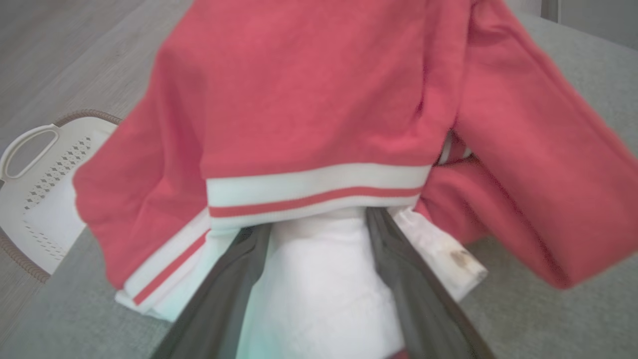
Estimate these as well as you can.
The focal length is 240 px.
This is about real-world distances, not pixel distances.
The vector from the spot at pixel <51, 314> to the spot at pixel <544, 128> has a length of 0.223 m.
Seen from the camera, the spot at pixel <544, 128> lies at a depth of 0.073 m.
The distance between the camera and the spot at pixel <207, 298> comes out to 0.061 m.
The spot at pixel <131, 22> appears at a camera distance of 0.742 m.
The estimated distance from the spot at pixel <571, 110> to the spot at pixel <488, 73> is 0.027 m.
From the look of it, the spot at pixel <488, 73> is 0.081 m from the camera.
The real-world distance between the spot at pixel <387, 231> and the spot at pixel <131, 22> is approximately 1.063 m.
